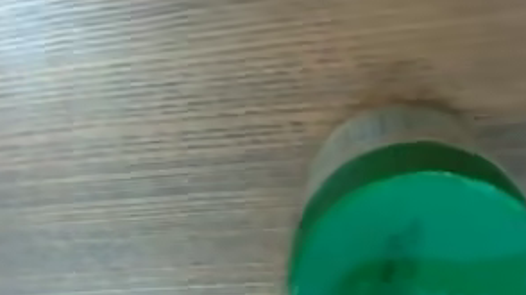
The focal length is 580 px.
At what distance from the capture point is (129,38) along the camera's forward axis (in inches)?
8.65

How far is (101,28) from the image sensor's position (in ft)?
0.72

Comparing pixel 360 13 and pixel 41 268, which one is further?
pixel 41 268

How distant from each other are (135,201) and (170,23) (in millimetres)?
72

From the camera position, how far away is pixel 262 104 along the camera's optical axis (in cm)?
21.8

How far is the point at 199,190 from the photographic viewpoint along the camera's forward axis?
23.0 cm

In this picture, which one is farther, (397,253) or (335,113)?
(335,113)

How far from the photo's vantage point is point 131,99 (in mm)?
225

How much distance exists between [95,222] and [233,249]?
0.06m

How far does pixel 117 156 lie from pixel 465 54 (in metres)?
0.14

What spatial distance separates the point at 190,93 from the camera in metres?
0.22

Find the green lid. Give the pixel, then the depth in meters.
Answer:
[428, 276], 0.135 meters

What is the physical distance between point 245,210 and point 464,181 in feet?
0.37

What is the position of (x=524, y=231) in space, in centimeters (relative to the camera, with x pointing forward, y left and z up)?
(13.0, -6.0, -1.9)

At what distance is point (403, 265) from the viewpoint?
136 millimetres

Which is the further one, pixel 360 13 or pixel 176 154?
pixel 176 154

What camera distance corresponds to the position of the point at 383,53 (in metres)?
0.21

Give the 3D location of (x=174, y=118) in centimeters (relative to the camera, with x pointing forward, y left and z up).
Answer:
(22.5, 3.3, 1.1)
